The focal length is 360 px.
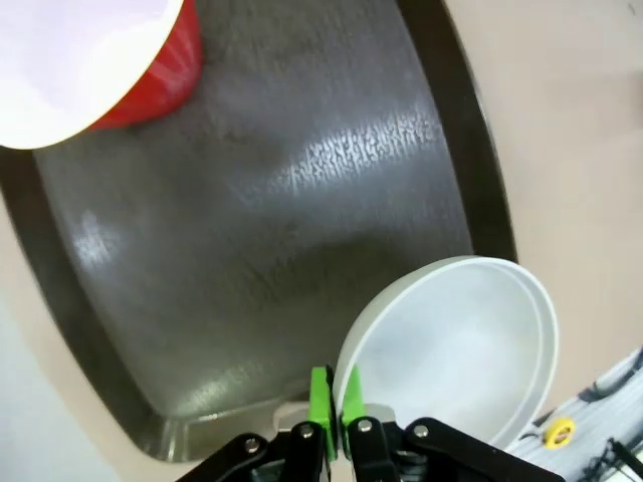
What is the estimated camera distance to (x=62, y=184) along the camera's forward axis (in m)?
0.178

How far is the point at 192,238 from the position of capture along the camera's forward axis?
19.9cm

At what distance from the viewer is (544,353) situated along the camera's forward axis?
0.143m

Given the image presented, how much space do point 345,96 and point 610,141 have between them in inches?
9.99

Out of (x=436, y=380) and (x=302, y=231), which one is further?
(x=302, y=231)

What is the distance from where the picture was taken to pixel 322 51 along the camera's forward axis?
0.608 feet

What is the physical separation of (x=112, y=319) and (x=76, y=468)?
0.565 feet

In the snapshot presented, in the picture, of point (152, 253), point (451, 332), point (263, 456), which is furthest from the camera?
point (152, 253)

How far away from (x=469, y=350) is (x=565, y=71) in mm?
233

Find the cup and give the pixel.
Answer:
(89, 60)

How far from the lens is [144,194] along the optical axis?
0.188 meters

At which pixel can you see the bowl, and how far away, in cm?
(451, 351), 15.3 cm

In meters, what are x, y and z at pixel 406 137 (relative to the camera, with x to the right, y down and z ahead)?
(0.057, -0.068, 0.211)

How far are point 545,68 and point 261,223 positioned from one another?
0.771 ft

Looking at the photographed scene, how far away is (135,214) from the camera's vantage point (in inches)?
7.48

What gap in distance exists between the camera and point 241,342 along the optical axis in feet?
0.730

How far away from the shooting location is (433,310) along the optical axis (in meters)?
0.145

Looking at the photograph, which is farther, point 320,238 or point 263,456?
point 320,238

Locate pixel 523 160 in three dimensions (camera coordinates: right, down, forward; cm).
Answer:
(14.9, -6.3, 22.3)

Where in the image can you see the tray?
[261, 231]
